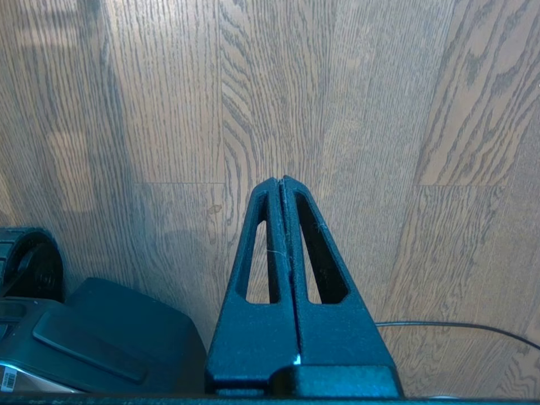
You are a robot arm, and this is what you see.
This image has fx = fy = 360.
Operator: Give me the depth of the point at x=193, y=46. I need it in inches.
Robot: 15.9in.
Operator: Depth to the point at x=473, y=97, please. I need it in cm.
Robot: 43.4cm.
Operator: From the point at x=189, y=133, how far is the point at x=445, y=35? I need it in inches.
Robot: 12.2in.
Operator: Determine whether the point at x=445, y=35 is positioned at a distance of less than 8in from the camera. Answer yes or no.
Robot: No.
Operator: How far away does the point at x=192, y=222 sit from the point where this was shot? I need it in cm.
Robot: 50.6cm.
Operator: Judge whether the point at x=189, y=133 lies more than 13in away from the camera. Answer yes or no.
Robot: Yes.
